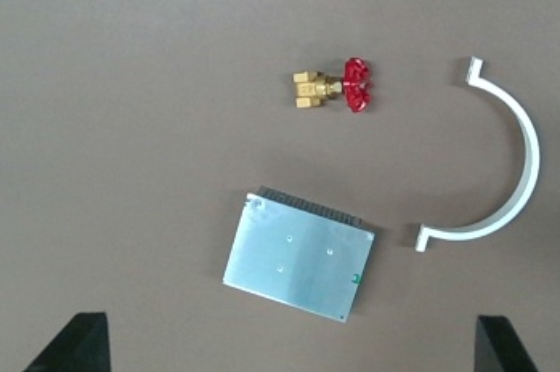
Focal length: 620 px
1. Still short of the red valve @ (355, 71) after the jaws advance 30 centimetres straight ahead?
Yes.
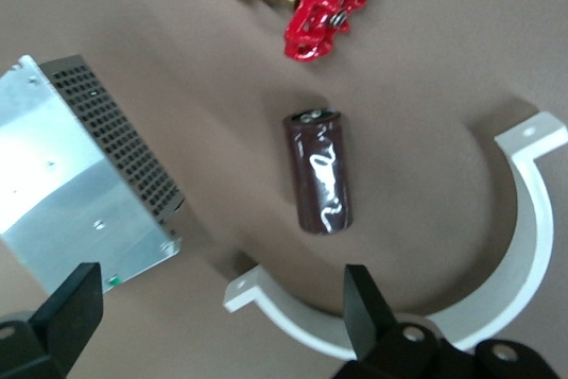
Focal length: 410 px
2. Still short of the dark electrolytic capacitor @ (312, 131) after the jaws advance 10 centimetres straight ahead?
No.
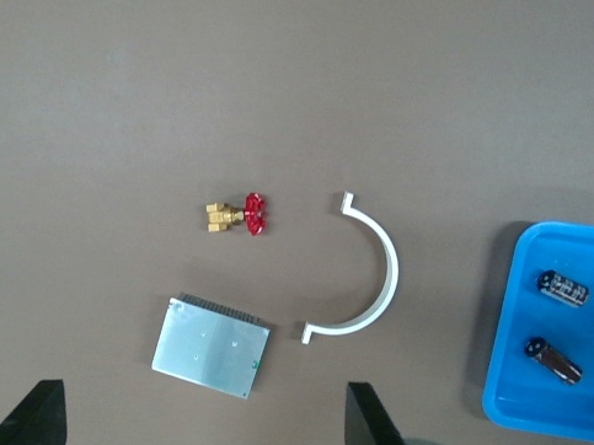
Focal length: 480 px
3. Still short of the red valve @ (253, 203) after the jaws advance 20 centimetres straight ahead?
Yes.
